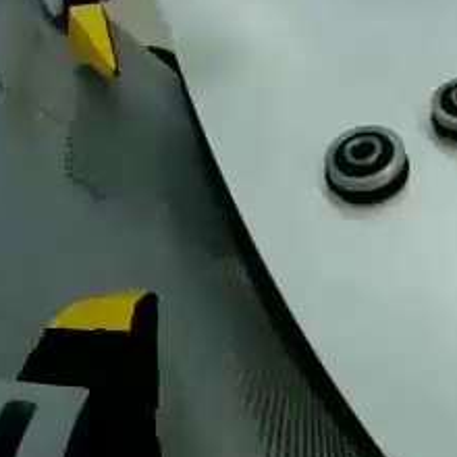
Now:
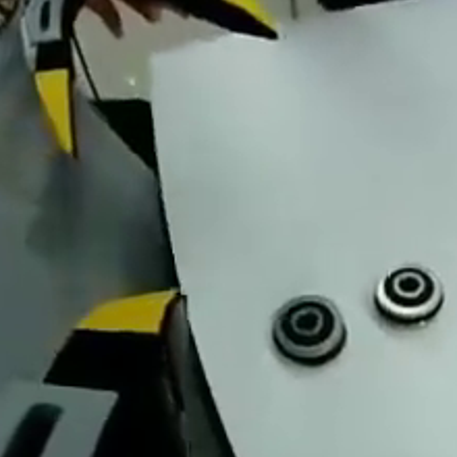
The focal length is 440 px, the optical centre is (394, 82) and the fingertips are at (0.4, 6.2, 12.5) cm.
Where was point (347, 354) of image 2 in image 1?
[410, 184]
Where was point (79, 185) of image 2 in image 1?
[117, 95]
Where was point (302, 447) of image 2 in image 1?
[373, 300]
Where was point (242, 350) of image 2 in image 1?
[290, 200]
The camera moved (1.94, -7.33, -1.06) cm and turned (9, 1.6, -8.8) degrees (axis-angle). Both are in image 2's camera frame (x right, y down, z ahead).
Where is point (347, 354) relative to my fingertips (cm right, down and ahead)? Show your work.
Same point in image 1: (410, 184)
Lens distortion: too large to triangulate
Estimated depth ≈ 22.5 cm
Right of the camera ≈ -2.8 cm
Down from the camera ≈ 16.2 cm
From the fingertips = (right, down, depth) - fingertips = (-2.8, 16.2, 22.5) - (0.4, 6.2, 12.5) = (-3.2, 10.0, 10.0) cm
Between the fingers? no
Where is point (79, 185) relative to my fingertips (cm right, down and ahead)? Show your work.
Same point in image 1: (117, 95)
Lens distortion: too large to triangulate
Estimated depth ≈ 25.6 cm
Right of the camera ≈ -23.0 cm
Down from the camera ≈ 7.6 cm
From the fingertips = (right, down, depth) - fingertips = (-23.0, 7.6, 25.6) - (0.4, 6.2, 12.5) = (-23.4, 1.4, 13.1) cm
Between the fingers? no
